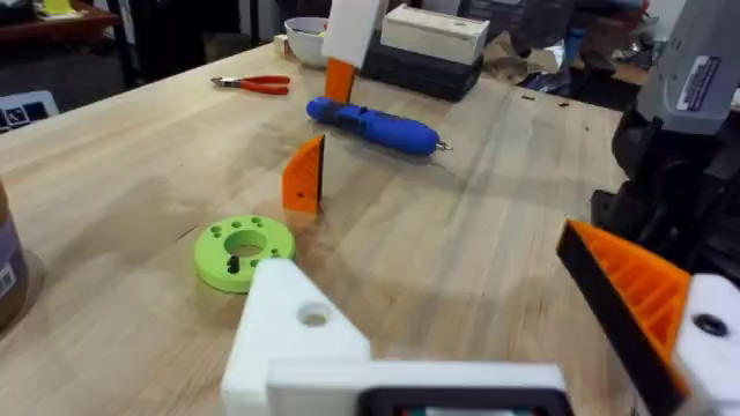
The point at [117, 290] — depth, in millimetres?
It's 351 mm away.
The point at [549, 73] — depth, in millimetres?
It's 1474 mm away.
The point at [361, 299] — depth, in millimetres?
It's 373 mm away.
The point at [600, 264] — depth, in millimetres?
It's 177 mm away.
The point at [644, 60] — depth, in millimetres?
It's 1623 mm away.
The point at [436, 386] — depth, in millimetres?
It's 101 mm away.
